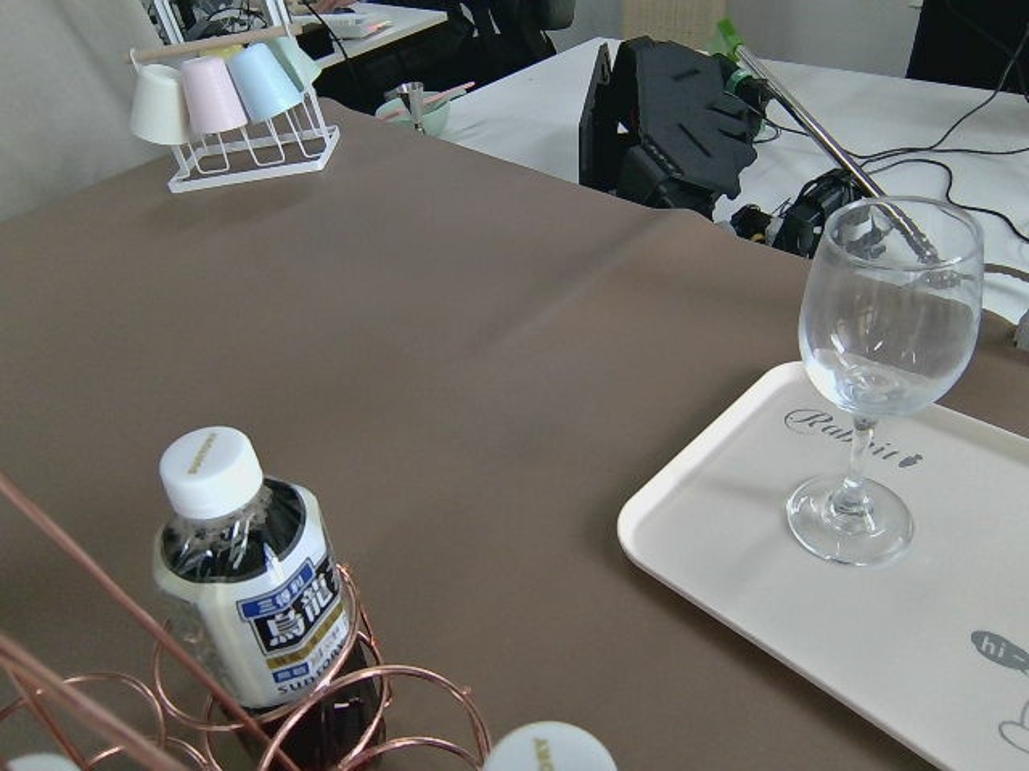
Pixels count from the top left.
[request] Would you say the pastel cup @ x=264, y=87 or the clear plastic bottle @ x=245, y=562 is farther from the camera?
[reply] When the pastel cup @ x=264, y=87 and the clear plastic bottle @ x=245, y=562 are compared by camera distance, the farther is the pastel cup.
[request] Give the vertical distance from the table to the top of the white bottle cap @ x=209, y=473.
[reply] Measured up from the table, the highest point of the white bottle cap @ x=209, y=473 is at 22.0 cm.
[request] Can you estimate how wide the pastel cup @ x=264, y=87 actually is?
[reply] To grasp the pastel cup @ x=264, y=87, the gripper must open about 6.5 cm.
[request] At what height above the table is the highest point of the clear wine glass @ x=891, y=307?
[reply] The top of the clear wine glass @ x=891, y=307 is 19.7 cm above the table.
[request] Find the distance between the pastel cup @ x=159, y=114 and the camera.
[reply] The pastel cup @ x=159, y=114 is at a depth of 96.6 cm.
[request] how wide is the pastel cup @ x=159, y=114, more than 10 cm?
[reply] no
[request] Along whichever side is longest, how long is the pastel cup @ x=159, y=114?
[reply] Tip to tip, the pastel cup @ x=159, y=114 measures about 9.8 cm.
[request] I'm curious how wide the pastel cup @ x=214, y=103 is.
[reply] Edge to edge, the pastel cup @ x=214, y=103 spans 6.3 cm.
